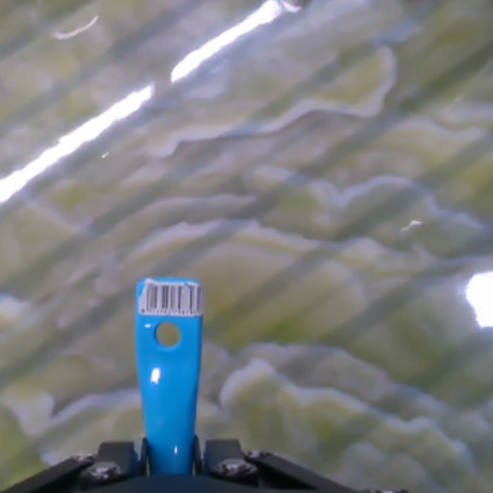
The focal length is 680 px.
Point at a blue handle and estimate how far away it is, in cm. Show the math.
Pixel: (167, 294)
Opposite edges: (138, 375), (198, 375)
Size in pixels = 198 - 138 = 60 px
True size ≈ 1.4 cm
Distance from the camera = focal length · true size / size in pixels = 680 · 1.4 / 60 = 15.9 cm
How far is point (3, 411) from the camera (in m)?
0.350
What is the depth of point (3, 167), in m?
0.376
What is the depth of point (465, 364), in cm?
33.3
